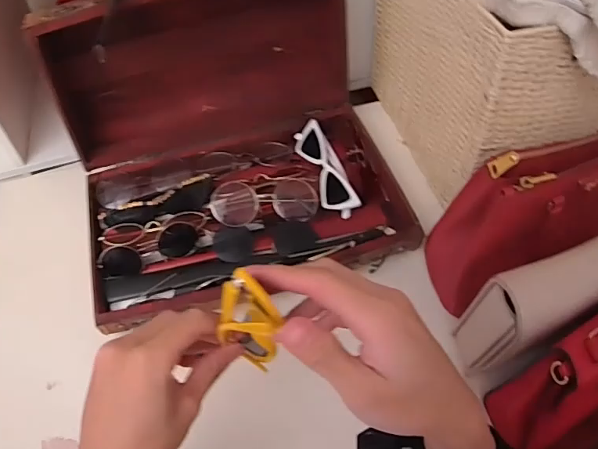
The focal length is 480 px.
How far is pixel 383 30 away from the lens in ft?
2.041

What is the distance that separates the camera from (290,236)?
0.550 meters

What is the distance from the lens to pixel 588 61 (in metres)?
0.391

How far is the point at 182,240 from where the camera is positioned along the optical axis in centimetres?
53.8

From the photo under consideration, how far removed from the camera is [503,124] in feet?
1.546

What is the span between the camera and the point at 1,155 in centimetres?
63.1

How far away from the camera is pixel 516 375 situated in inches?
16.17

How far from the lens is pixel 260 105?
2.082ft

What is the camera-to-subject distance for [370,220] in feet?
1.864

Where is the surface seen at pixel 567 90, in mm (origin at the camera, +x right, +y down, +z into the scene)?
(300, -128, 450)

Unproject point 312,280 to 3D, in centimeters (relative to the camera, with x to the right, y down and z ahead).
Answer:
(0.8, 3.0, 25.7)
